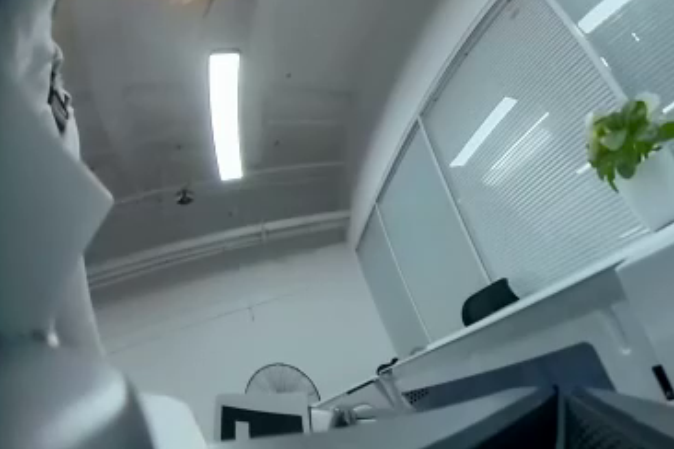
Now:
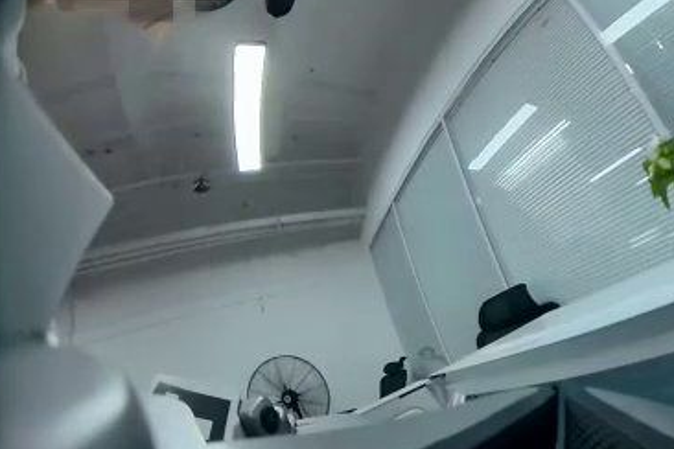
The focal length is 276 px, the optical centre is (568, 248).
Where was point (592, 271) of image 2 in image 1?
[571, 263]
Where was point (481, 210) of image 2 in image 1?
[461, 207]
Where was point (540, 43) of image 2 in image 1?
[513, 35]
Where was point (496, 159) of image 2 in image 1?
[479, 154]
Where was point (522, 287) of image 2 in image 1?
[503, 283]
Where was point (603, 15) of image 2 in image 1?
[574, 4]
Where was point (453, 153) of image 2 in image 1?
[431, 150]
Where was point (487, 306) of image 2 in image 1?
[469, 303]
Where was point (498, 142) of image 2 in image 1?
[474, 137]
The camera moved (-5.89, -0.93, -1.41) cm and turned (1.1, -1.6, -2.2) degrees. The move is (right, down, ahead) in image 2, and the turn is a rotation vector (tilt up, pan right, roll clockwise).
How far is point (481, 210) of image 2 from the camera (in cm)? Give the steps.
In image 1: (461, 207)
Lens distortion: small
Without the rotation = (461, 207) rotated by (-1.1, 1.6, 2.2) degrees = (472, 209)
Parallax in x = 472 − 481 = -9 px, too small to triangulate
Depth by eye ≈ 154.8 cm
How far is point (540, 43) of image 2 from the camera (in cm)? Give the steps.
In image 1: (513, 35)
Lens distortion: too large to triangulate
Depth by eye ≈ 116.0 cm
